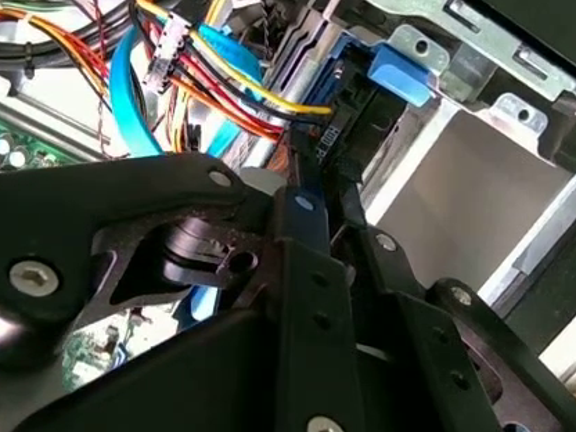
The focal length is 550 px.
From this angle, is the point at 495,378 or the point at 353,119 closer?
the point at 495,378

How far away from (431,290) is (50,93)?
0.255 metres

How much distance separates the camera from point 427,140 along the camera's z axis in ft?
0.535

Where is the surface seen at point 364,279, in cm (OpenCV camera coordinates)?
(1.6, 1.3, 11.8)

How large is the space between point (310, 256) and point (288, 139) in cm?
6.8

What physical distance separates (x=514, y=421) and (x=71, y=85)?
27.7 centimetres

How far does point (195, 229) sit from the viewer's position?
0.107 metres

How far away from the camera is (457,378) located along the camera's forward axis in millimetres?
86

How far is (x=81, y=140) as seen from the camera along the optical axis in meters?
0.308

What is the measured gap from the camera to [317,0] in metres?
0.227

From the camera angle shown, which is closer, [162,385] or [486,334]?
[162,385]

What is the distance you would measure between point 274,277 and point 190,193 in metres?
0.024

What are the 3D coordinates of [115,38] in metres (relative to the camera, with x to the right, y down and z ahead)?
(-0.076, -0.078, 0.239)

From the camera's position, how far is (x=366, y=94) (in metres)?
0.158

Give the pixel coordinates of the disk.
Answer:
[396, 68]

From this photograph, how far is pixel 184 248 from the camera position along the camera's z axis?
4.28 inches

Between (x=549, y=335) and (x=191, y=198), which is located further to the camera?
(x=549, y=335)

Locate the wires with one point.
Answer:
(216, 60)

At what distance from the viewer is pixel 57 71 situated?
295 millimetres
